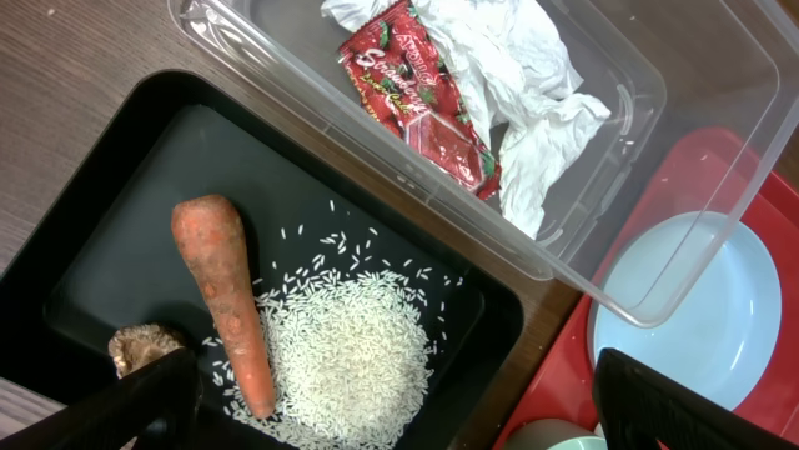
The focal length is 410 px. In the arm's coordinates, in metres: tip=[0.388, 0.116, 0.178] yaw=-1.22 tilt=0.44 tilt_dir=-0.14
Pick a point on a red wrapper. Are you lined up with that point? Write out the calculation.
Red wrapper: pixel (392, 61)
Going straight down, the gripper lands at: (339, 256)
Gap right in the image ≈ 0.032 m
Gap up in the image ≈ 0.126 m
Image right, in the arm's axes = (cos(yaw), sin(yaw)) = (cos(-1.22), sin(-1.22)) = (0.344, -0.939)
Image up, in the arm's axes = (-sin(yaw), cos(yaw)) = (0.939, 0.344)
Move = gap right × image right + gap up × image up = 0.032 × (0.344, -0.939) + 0.126 × (0.939, 0.344) = (0.129, 0.013) m
New position = tip + move = (0.388, 0.116) + (0.129, 0.013) = (0.517, 0.129) m
Length of the move = √(0.129² + 0.013²) = 0.130 m
Lined up (within 0.02 m)? 0.130 ≥ 0.02, so no
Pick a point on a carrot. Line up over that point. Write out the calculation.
Carrot: pixel (206, 220)
Going straight down, the gripper lands at: (339, 256)
Gap right in the image ≈ -0.076 m
Gap up in the image ≈ 0.027 m
Image right, in the arm's axes = (cos(yaw), sin(yaw)) = (cos(-1.22), sin(-1.22)) = (0.344, -0.939)
Image up, in the arm's axes = (-sin(yaw), cos(yaw)) = (0.939, 0.344)
Move = gap right × image right + gap up × image up = -0.076 × (0.344, -0.939) + 0.027 × (0.939, 0.344) = (-0.001, 0.081) m
New position = tip + move = (0.388, 0.116) + (-0.001, 0.081) = (0.387, 0.197) m
Length of the move = √((-0.001)² + 0.081²) = 0.081 m
Lined up before moving (within 0.02 m)? 0.081 ≥ 0.02, so no
